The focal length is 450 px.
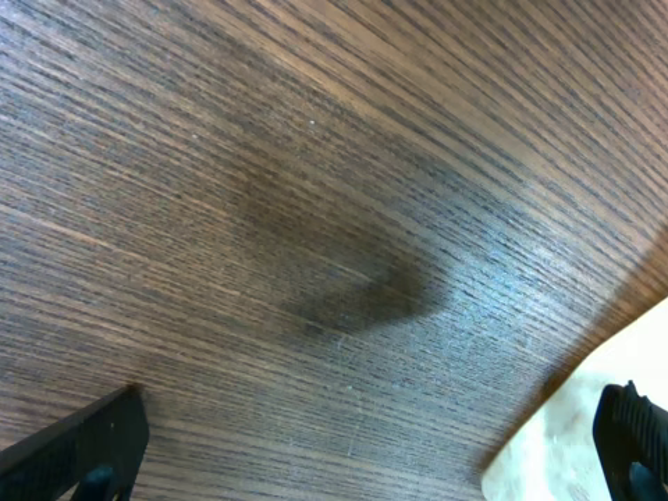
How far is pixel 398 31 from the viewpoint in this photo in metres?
0.091

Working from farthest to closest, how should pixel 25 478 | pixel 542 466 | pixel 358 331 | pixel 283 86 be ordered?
1. pixel 542 466
2. pixel 358 331
3. pixel 283 86
4. pixel 25 478

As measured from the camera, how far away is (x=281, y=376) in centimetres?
10.9

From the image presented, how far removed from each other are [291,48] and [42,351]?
3.02 inches

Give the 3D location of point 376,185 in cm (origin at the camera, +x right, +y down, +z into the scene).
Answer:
(1.0, -1.4, 10.0)

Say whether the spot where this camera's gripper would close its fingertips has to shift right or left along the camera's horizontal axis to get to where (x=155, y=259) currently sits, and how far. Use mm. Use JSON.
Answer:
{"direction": "left", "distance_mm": 42}

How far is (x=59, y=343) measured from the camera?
9.3 cm

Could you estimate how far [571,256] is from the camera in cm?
12.1

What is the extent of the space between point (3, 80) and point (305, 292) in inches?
2.59

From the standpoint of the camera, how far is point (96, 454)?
83 millimetres

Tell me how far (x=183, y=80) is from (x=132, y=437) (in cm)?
7.2

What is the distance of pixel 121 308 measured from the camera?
9.4cm

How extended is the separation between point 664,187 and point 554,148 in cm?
4.3

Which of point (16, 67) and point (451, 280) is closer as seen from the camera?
point (16, 67)

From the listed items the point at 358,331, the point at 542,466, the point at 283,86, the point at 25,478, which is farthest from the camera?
the point at 542,466

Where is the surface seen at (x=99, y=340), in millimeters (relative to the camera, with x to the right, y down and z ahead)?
(-47, 18, 95)

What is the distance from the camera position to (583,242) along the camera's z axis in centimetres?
12.1

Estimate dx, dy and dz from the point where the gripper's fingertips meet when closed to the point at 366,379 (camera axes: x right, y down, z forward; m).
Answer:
(0.002, -0.001, 0.021)

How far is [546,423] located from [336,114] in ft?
0.374

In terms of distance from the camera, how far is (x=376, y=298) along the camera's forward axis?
0.358 feet

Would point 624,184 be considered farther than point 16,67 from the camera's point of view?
Yes

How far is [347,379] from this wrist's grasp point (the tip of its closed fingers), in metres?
0.019

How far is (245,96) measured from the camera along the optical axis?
3.46 inches

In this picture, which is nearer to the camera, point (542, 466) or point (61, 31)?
point (61, 31)

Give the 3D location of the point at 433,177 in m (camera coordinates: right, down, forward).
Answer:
(0.023, -0.017, 0.103)

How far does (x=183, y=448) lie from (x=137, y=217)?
0.056 meters

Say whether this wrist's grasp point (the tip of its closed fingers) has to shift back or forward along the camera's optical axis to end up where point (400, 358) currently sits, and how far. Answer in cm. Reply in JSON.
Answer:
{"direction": "forward", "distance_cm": 2.1}
